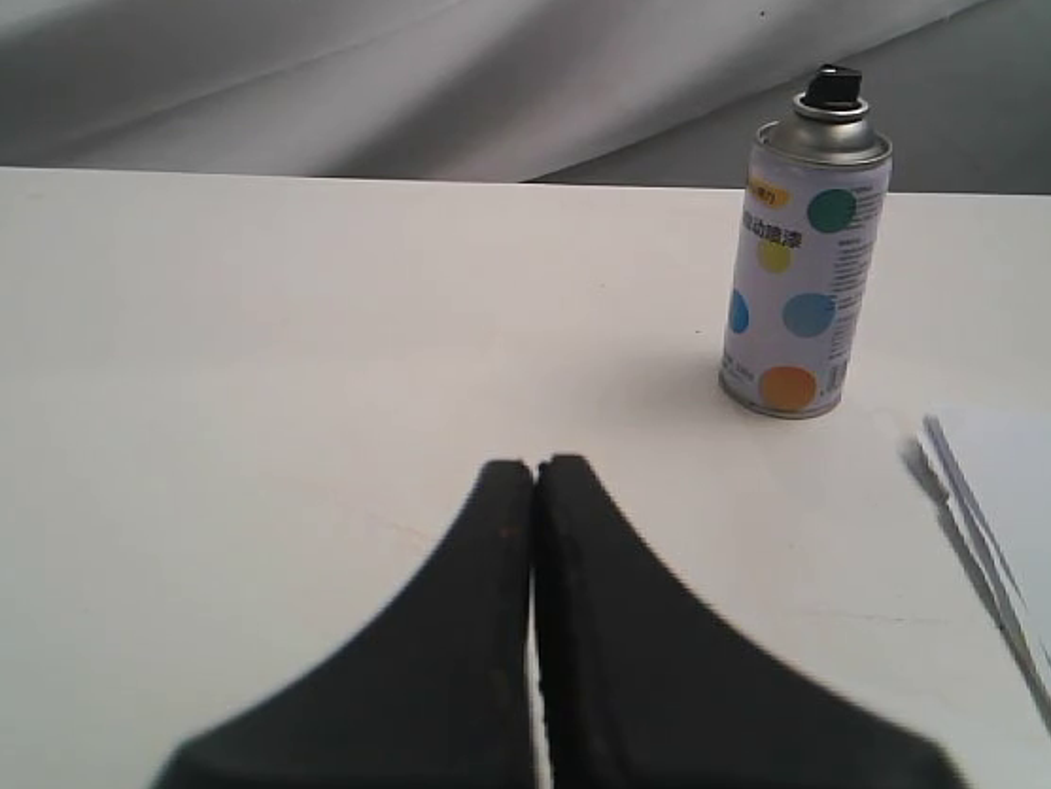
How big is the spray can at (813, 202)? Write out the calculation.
True size ~ 16.2 cm
Endpoints: (778, 414), (836, 67)
Size in the image = sqrt((836 - 778)**2 + (414 - 67)**2) = 352 px
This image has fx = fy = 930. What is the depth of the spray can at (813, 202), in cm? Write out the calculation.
Distance from the camera = focal length * true size / size in the image = 930 * 16.2 / 352 = 42.8 cm
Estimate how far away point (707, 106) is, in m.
0.912
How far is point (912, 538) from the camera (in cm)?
38.0
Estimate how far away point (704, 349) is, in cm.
50.5
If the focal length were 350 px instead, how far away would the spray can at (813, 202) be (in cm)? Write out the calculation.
Distance from the camera = focal length * true size / size in the image = 350 * 16.2 / 352 = 16.1 cm
